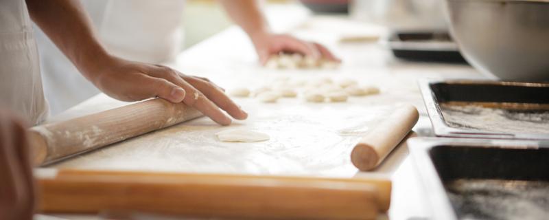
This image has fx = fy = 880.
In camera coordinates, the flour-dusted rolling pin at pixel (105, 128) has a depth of 4 ft.
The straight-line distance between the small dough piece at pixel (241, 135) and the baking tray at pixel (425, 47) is 3 ft.
